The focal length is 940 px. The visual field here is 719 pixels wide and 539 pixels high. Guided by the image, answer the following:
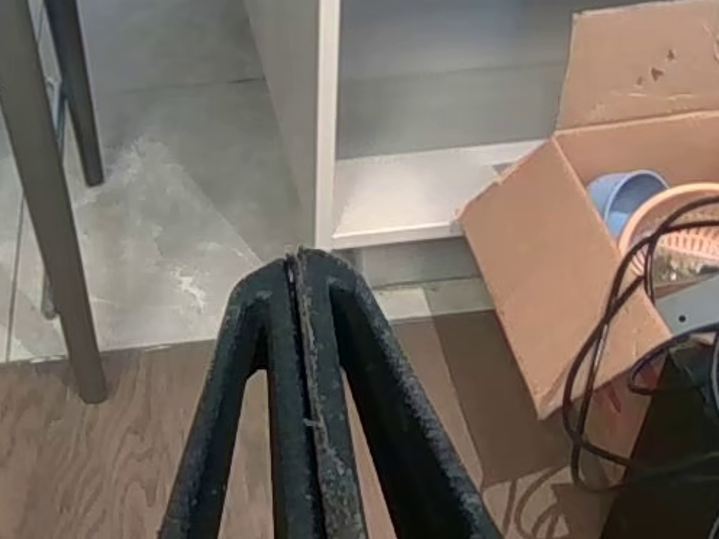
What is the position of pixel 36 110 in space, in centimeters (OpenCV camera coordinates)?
(-28.6, -14.2, 80.6)

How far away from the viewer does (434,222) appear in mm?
1103

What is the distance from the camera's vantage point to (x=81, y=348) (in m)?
0.98

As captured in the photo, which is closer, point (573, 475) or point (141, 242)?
point (573, 475)

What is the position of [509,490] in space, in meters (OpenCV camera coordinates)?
(0.150, 0.227, 0.977)

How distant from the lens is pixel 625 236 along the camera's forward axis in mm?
965

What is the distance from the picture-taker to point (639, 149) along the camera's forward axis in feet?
3.59

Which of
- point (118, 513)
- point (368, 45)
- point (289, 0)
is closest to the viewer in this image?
point (118, 513)

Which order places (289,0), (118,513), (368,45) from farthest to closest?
(368,45)
(289,0)
(118,513)

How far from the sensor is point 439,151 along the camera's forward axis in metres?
1.22

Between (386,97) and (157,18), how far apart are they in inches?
27.37

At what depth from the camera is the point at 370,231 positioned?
1083 millimetres

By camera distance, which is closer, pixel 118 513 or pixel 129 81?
pixel 118 513

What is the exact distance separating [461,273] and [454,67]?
335 millimetres

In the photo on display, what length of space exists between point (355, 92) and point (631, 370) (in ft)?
2.18

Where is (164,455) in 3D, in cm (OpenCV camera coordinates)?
(-21.1, 20.1, 98.3)

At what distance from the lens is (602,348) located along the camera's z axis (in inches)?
32.93

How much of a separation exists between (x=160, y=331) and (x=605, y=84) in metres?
0.57

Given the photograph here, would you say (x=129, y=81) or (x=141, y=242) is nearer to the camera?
(x=141, y=242)

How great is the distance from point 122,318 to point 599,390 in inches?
22.91

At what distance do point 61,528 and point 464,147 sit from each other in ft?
2.24

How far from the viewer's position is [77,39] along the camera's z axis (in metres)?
1.22

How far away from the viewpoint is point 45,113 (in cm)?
81.8
